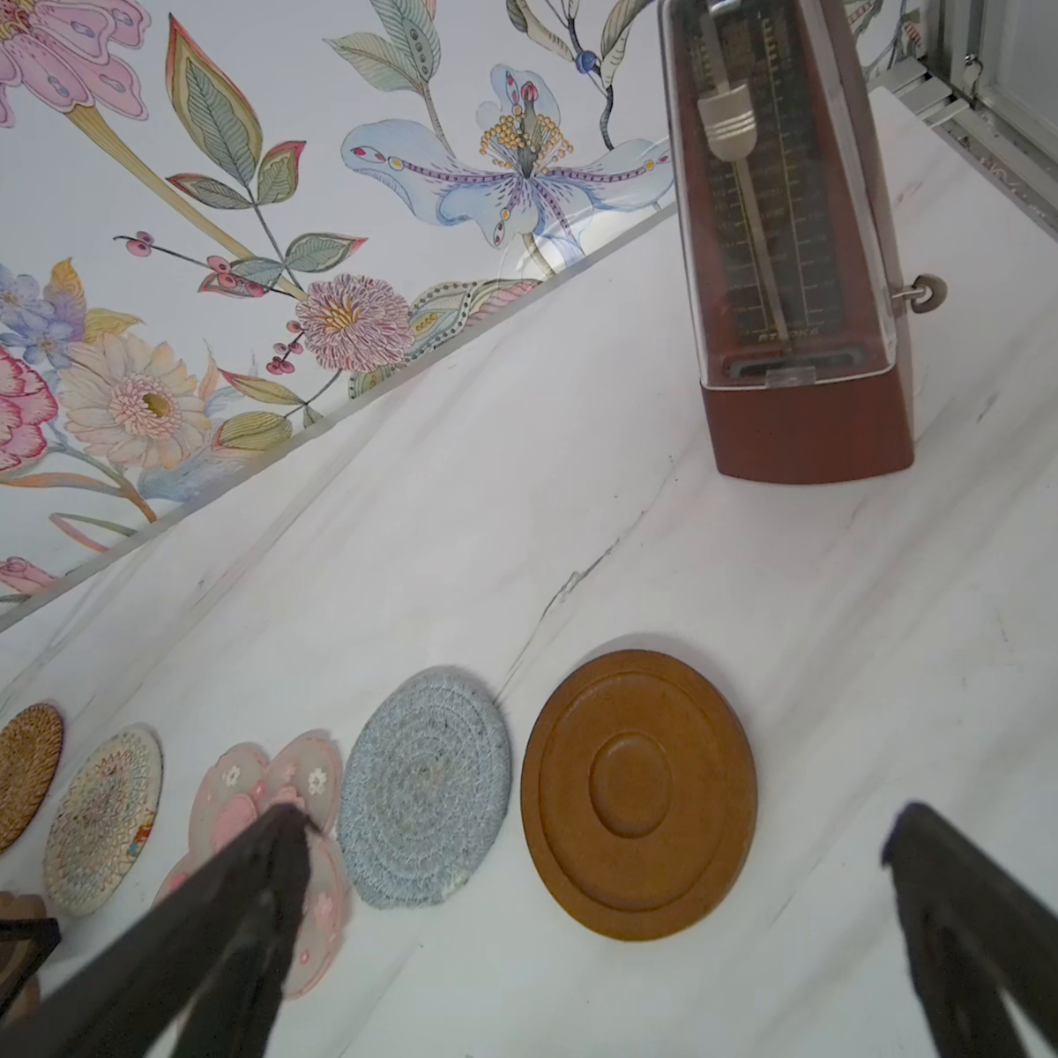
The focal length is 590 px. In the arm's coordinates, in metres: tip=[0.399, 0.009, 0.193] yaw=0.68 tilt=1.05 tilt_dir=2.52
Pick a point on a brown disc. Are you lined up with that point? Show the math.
Brown disc: at (638, 792)
Where the gripper would land if lowered straight down: (772, 855)
Gap right in the picture ≈ -0.053 m
Gap up in the picture ≈ 0.024 m
Picture right, in the arm's axes = (cos(yaw), sin(yaw)) = (cos(0.68), sin(0.68)) = (0.778, 0.629)
Picture up, in the arm's axes = (-sin(yaw), cos(yaw)) = (-0.629, 0.778)
Move = gap right × picture right + gap up × picture up = -0.053 × (0.778, 0.629) + 0.024 × (-0.629, 0.778) = (-0.056, -0.015) m
Target = tip + move = (0.399, 0.009) + (-0.056, -0.015) = (0.343, -0.006) m
Length of the move = √((-0.056)² + (-0.015)²) = 0.058 m
Lined up (within 0.02 m)? 0.058 ≥ 0.02, so no
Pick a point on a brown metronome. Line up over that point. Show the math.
Brown metronome: at (793, 274)
Where the gripper would land if lowered straight down: (772, 855)
Gap right in the picture ≈ 0.052 m
Gap up in the picture ≈ 0.173 m
Picture right, in the arm's axes = (cos(yaw), sin(yaw)) = (cos(0.68), sin(0.68)) = (0.778, 0.629)
Picture up, in the arm's axes = (-sin(yaw), cos(yaw)) = (-0.629, 0.778)
Move = gap right × picture right + gap up × picture up = 0.052 × (0.778, 0.629) + 0.173 × (-0.629, 0.778) = (-0.068, 0.167) m
Target = tip + move = (0.399, 0.009) + (-0.068, 0.167) = (0.331, 0.176) m
Length of the move = √((-0.068)² + 0.167²) = 0.180 m
Lined up before the move (within 0.02 m)? 0.180 ≥ 0.02, so no
